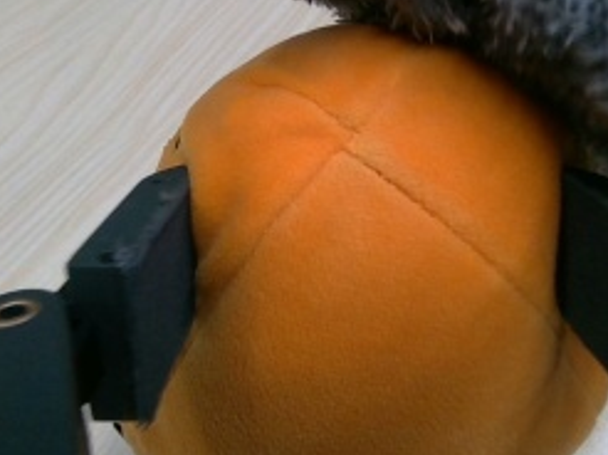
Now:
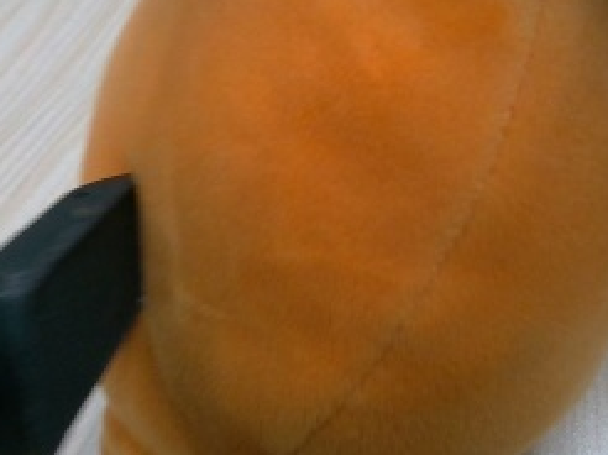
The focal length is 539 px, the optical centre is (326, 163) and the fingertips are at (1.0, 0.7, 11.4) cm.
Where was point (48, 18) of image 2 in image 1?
[94, 74]
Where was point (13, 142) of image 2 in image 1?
[58, 184]
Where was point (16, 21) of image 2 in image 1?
[65, 73]
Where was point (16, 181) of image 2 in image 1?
[58, 220]
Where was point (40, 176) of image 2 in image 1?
[80, 218]
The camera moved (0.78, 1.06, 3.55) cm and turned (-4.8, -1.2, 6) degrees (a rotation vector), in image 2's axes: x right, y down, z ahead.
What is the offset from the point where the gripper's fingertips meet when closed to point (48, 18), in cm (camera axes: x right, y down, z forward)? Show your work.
Match in image 1: (94, 74)
Lens distortion: small
Corrected for the turn = (94, 74) rotated by (4.8, 1.2, -6) degrees = (93, 52)
Disparity in x = 93 - 48 = 45 px
Pixels from centre = 93 - 326 = -233 px
Depth = (focal length × move right - pixels from centre × move ahead) / disparity = (539 × 0.78 - (-233) × 3.55) / 45 = (420.42 - (-827.15)) / 45 = 1247.57 / 45 = 27.7 cm
Right of the camera ≈ -14.4 cm
Down from the camera ≈ -7.6 cm
Offset = (right, down, depth) - fingertips = (-14.4, -7.6, 27.7) - (1.0, 0.7, 11.4) = (-15.4, -8.3, 16.3) cm
Would closing now pinch that exact spot? no
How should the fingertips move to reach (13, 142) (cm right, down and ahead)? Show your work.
Match in image 1: (58, 184)
Lens distortion: small
Corrected for the turn = (58, 184) rotated by (4.8, 1.2, -6) degrees = (74, 166)
Disparity in x = 74 - 13 = 61 px
Pixels from centre = 74 - 326 = -252 px
Depth = (focal length × move right - pixels from centre × move ahead) / disparity = (539 × 0.78 - (-252) × 3.55) / 61 = (420.42 - (-894.6)) / 61 = 1315.02 / 61 = 21.6 cm
Right of the camera ≈ -12.7 cm
Down from the camera ≈ -0.9 cm
Offset = (right, down, depth) - fingertips = (-12.7, -0.9, 21.6) - (1.0, 0.7, 11.4) = (-13.7, -1.6, 10.2) cm
Would closing now pinch that exact spot? no
